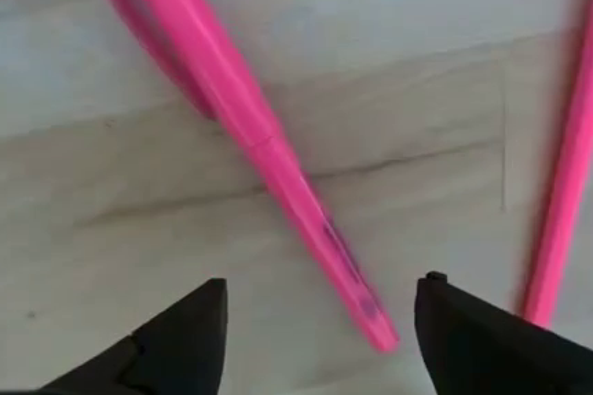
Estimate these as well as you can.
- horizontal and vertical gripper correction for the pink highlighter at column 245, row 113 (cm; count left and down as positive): +1.7, -4.2
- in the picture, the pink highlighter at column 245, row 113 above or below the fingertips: above
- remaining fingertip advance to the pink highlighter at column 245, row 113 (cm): 0.6
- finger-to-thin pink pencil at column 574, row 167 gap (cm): 7.8
